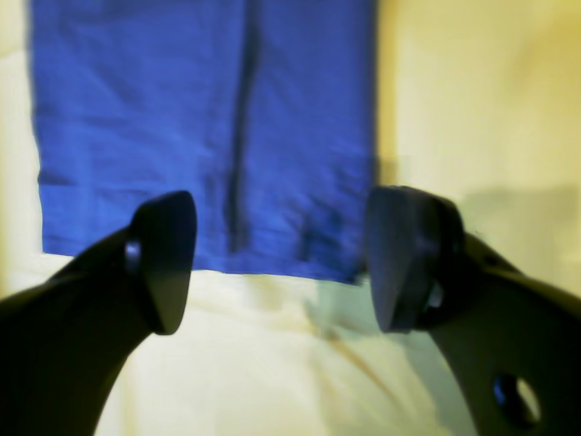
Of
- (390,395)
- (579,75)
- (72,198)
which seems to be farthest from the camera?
(72,198)

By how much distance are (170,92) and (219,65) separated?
0.044m

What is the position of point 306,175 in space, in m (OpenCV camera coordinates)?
(0.010, -0.027, 0.206)

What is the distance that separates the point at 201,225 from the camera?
239mm

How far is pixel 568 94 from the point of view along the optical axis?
0.508 ft

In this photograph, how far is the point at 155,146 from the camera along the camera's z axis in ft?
0.810

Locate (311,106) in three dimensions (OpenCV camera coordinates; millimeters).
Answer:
(12, -67, 199)

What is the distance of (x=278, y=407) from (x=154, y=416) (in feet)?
0.441

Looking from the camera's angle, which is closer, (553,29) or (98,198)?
(553,29)

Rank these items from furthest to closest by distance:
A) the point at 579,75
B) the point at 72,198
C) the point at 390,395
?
the point at 72,198
the point at 390,395
the point at 579,75

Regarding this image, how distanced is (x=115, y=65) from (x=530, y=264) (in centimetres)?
30.5

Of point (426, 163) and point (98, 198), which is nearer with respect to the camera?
point (426, 163)

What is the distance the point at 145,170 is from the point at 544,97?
0.834 ft

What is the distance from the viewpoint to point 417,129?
0.181m

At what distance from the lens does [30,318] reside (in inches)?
2.21

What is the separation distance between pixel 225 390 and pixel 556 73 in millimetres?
292

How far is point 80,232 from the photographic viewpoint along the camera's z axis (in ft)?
0.958

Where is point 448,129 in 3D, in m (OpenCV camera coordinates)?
(0.084, -0.047, 0.176)

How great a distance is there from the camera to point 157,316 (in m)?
0.085

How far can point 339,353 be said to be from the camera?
21.6cm

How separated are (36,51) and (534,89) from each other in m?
0.368

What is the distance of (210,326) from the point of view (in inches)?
9.92

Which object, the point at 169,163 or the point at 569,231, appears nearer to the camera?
the point at 569,231
